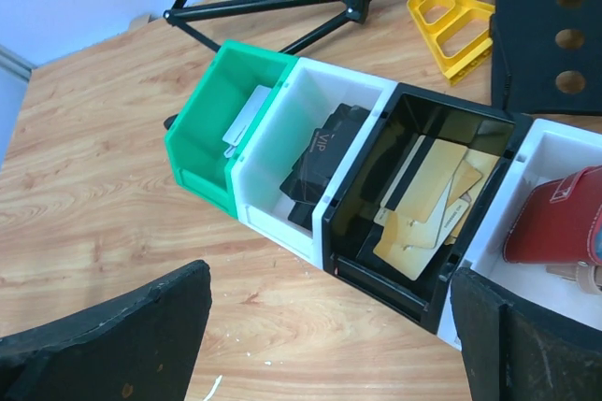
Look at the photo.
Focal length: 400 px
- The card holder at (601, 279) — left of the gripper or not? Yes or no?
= no
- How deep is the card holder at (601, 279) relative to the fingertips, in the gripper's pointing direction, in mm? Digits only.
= 54
